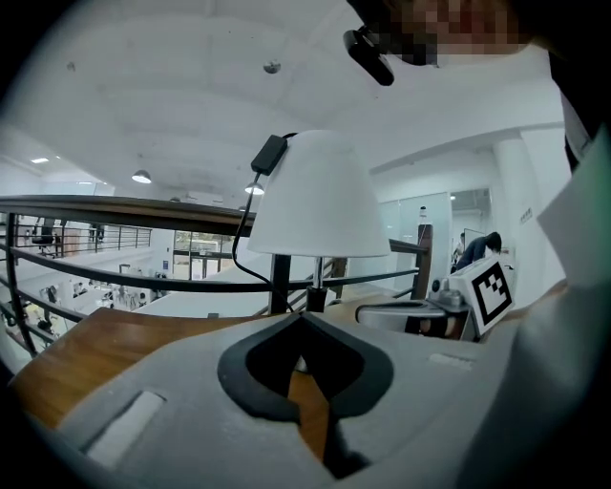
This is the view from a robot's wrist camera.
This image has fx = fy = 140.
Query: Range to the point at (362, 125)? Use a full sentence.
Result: The point at (362, 125) is at a depth of 7 ft.
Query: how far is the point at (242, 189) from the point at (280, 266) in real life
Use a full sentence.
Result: A string stretched from the point at (280, 266) to the point at (242, 189) would measure 22 ft.
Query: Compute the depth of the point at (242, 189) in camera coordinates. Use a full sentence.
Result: The photo places the point at (242, 189) at a depth of 20 ft.
